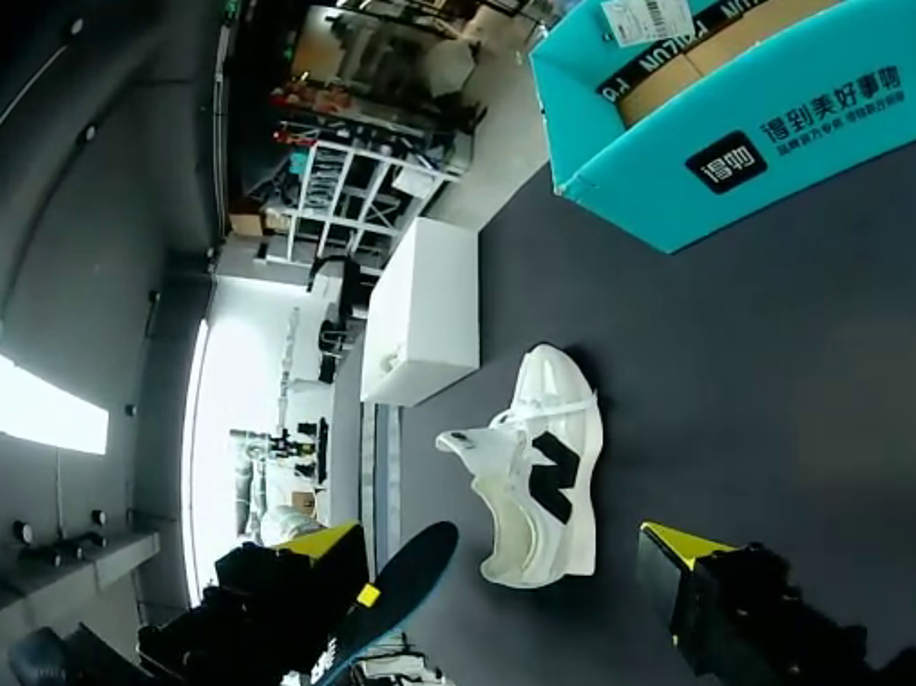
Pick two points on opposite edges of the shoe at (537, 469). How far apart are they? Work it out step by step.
Physical span ≈ 15.2 cm
Edges: (476, 491), (602, 447)
Span in the image = √((602 − 476)² + (491 − 447)²) = 133 px
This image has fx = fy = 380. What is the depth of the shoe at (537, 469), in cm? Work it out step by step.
Depth = focal length × physical span / span in the image = 380 × 15.2 / 133 = 43.4 cm
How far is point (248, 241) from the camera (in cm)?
419.6
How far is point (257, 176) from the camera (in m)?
2.546
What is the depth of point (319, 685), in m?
0.263
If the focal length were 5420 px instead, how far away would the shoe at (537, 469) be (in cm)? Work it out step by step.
Depth = focal length × physical span / span in the image = 5420 × 15.2 / 133 = 619.4 cm
